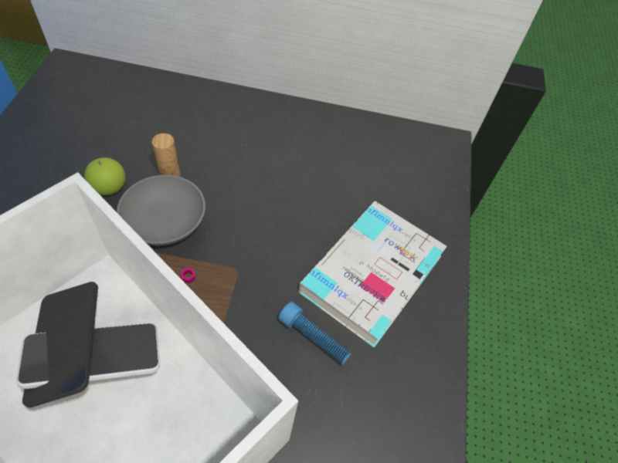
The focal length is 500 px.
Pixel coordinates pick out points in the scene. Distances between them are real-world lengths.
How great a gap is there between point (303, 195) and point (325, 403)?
13.46 inches

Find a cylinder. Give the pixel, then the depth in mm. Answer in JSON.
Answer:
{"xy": [166, 154], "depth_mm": 772}

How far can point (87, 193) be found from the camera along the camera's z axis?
59.3cm

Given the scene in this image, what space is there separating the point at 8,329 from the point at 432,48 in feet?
2.504

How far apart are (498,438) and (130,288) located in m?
1.264

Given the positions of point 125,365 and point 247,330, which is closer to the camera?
point 125,365

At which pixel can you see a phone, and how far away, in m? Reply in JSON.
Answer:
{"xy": [106, 358], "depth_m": 0.598}

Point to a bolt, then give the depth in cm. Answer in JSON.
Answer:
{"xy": [311, 331], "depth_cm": 67.9}

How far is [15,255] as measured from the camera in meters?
0.605

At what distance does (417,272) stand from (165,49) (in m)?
0.625

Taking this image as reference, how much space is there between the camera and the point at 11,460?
578mm

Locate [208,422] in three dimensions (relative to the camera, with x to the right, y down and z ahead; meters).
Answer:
(-0.123, 0.235, 0.619)

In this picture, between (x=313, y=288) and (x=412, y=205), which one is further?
(x=412, y=205)

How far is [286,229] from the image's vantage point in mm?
797

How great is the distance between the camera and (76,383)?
0.552 meters

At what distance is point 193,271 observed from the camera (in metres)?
0.727

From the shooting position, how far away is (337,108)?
38.01 inches

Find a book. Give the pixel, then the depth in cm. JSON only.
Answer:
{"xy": [372, 272], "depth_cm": 73.0}

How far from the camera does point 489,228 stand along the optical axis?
1.951 m

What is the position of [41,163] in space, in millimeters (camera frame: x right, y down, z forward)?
(-442, -112, 830)

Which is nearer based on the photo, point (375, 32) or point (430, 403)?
point (430, 403)
